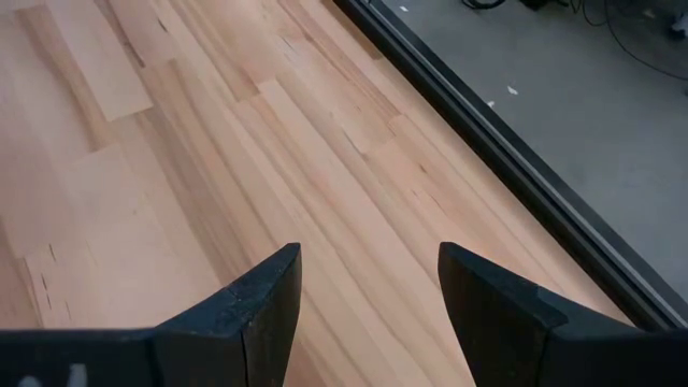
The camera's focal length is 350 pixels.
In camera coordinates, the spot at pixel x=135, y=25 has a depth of thirty-seven centimetres.
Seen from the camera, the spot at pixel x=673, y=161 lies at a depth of one hundred seventy centimetres.
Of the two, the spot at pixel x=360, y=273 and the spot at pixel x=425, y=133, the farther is the spot at pixel x=425, y=133.
